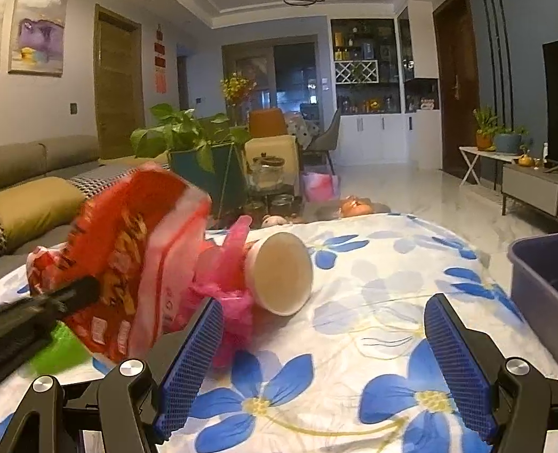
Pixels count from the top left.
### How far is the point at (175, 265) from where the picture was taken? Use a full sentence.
The point at (175, 265) is at a depth of 23 centimeters.

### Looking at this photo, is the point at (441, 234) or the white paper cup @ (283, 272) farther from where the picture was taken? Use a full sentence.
Of the point at (441, 234) and the white paper cup @ (283, 272), the camera is farther from the point at (441, 234).

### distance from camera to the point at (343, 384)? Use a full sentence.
The depth at the point at (343, 384) is 19 centimeters.

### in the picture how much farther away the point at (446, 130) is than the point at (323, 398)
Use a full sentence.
The point at (446, 130) is farther from the camera than the point at (323, 398) by 360 centimeters.

